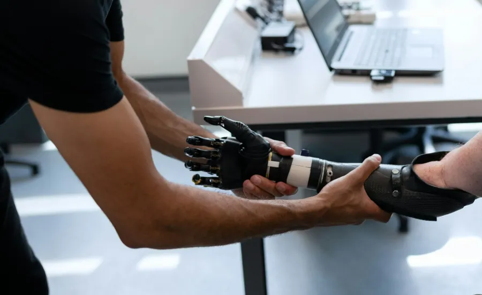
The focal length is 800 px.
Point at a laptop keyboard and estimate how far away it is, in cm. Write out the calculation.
Pixel: (382, 48)
Endpoints: (356, 65), (406, 33)
Span in pixels = √((406 − 356)² + (65 − 33)²) = 59 px
Actual span ≈ 17.0 cm
Distance from the camera = focal length × actual span ÷ span in pixels = 800 × 17.0 ÷ 59 = 230.5 cm
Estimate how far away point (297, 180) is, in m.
1.81
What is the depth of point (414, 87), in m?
2.06
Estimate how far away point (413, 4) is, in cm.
285.7
